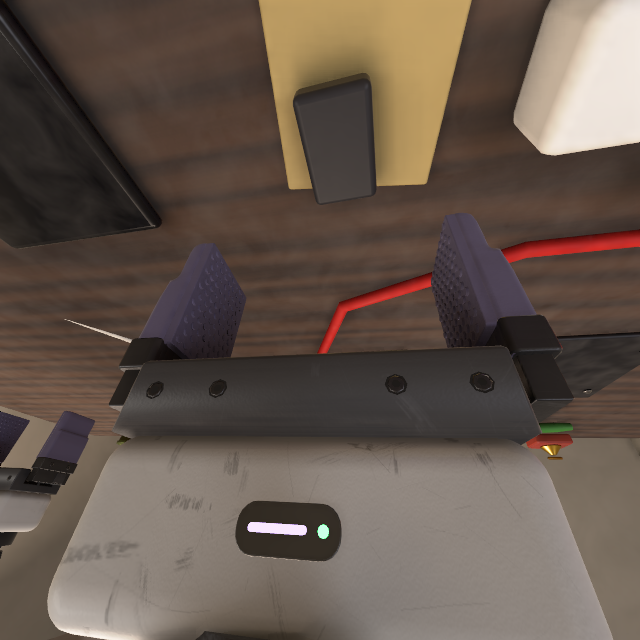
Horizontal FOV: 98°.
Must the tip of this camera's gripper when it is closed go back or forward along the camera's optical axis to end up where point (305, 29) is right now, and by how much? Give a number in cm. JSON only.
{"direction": "forward", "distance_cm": 6.5}

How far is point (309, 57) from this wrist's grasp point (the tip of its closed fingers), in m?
0.185

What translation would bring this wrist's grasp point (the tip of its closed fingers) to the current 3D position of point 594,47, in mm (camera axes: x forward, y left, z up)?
(22, -145, 122)

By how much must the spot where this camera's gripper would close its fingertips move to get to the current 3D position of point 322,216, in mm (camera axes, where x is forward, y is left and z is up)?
(188, 1, 92)

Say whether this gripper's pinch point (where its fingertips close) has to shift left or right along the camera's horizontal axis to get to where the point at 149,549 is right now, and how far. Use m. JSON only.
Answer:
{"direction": "left", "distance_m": 0.035}

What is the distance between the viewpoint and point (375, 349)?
1.799 feet

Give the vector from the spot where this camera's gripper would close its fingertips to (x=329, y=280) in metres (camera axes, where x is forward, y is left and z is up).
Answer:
(0.271, -0.010, 0.031)

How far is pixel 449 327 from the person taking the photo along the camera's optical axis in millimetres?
109

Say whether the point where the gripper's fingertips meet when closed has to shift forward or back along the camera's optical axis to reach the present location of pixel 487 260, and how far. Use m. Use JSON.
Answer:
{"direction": "back", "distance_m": 0.042}

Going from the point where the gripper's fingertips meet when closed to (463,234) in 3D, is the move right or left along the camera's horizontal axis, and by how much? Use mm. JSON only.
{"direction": "right", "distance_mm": 46}

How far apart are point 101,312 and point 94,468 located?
2591 mm

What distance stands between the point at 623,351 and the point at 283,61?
2.235ft

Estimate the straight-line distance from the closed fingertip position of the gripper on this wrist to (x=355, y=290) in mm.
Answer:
290

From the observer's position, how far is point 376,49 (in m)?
0.200

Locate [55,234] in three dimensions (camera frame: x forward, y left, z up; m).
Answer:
(0.334, 0.319, 0.103)

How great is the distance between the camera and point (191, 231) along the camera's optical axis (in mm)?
343

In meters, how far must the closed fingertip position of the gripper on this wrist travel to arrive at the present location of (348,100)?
0.156

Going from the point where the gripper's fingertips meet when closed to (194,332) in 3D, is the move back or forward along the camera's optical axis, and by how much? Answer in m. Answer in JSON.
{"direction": "back", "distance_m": 0.025}

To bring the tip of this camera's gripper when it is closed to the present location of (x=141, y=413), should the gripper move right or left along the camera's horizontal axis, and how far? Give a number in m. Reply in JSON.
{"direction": "left", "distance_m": 0.048}

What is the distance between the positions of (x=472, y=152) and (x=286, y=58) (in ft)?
0.583
